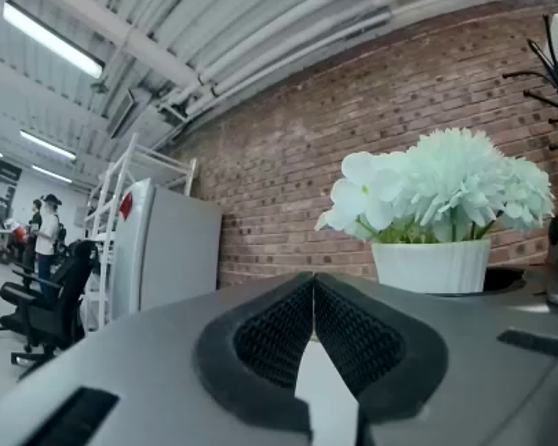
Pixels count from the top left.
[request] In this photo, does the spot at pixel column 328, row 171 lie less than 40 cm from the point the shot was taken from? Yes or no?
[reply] no
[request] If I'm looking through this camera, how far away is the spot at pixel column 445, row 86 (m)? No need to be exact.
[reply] Approximately 0.69 m.
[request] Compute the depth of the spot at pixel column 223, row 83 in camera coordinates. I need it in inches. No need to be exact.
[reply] That's 59 in.
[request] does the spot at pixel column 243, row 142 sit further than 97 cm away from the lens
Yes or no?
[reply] yes
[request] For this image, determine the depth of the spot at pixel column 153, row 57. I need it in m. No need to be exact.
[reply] 1.42 m from the camera.
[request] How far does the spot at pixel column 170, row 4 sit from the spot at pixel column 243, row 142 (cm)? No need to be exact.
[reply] The distance is about 138 cm.
